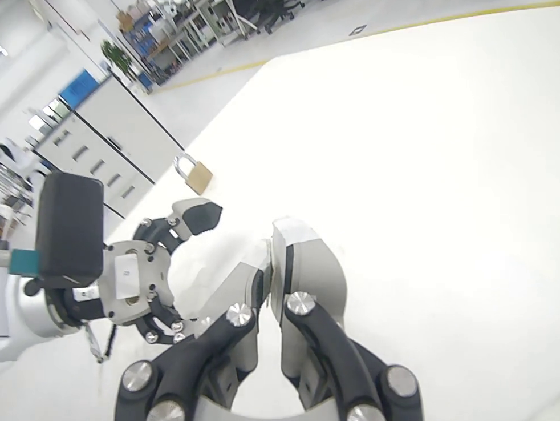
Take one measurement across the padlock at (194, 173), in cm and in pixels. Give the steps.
Real span ~ 6.8 cm
Opposite edges: (176, 155), (206, 185)
Apparent span = sqrt((206 - 176)**2 + (185 - 155)**2) = 42 px
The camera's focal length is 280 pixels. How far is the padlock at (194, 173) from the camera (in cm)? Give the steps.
Distance from the camera = focal length * real span / apparent span = 280 * 6.8 / 42 = 45.3 cm
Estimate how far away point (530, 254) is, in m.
0.15
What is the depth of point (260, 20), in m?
3.88
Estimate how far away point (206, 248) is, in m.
0.34
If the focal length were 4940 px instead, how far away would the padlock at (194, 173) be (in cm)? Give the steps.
Distance from the camera = focal length * real span / apparent span = 4940 * 6.8 / 42 = 799.8 cm
